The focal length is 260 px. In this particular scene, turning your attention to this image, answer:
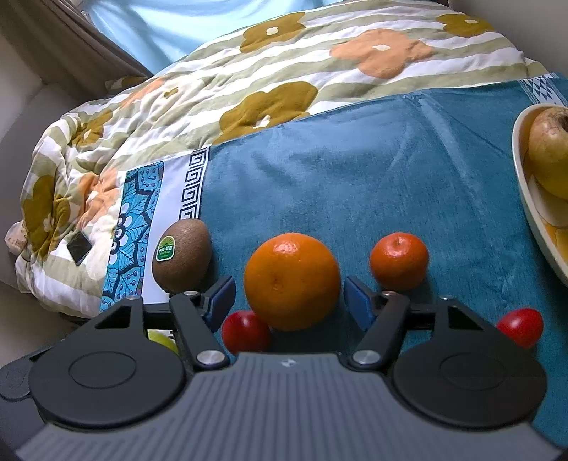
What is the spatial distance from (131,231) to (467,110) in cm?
38.3

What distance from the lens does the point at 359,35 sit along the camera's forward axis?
0.661 metres

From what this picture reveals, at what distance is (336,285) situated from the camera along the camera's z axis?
0.425ft

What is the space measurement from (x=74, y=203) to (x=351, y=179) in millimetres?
888

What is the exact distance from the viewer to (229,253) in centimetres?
21.2

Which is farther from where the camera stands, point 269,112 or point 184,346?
point 269,112

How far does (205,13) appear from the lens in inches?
40.67

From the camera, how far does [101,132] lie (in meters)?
0.832

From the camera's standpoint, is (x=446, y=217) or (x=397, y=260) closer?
(x=397, y=260)

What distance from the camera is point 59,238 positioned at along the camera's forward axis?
639mm

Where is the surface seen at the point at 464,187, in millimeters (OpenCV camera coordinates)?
(139, -25, 173)

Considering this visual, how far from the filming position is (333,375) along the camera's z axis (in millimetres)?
51

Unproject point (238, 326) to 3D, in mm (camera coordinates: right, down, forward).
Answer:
(-30, 67, 155)

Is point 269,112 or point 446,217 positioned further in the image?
point 269,112

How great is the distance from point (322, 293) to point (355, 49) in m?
0.740

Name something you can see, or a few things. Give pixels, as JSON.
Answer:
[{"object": "bowl", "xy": [522, 184]}]

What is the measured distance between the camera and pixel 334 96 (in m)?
0.556

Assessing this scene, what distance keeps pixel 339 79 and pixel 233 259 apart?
21.76 inches
